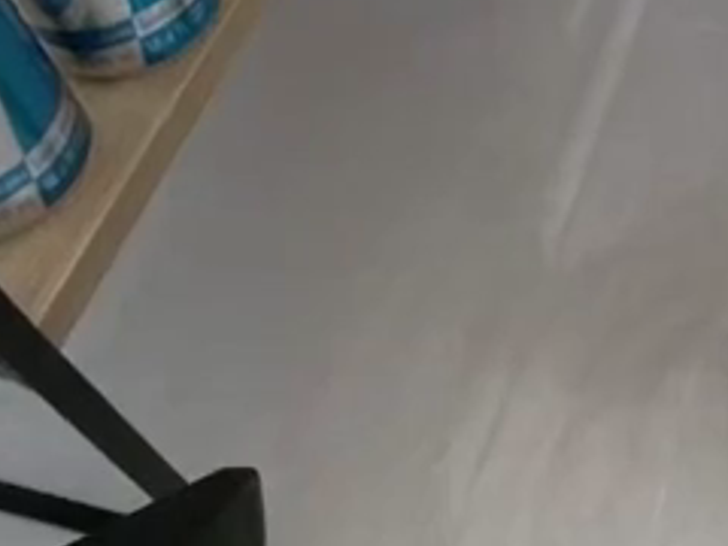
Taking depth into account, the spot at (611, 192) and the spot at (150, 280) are 0.197 m apart.
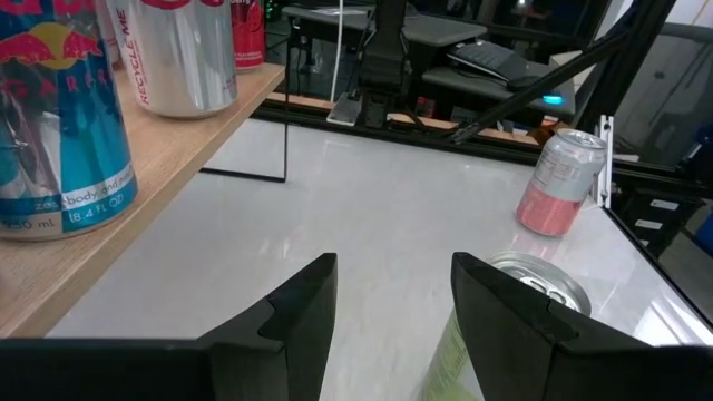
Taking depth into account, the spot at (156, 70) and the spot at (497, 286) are 0.202 m apart.
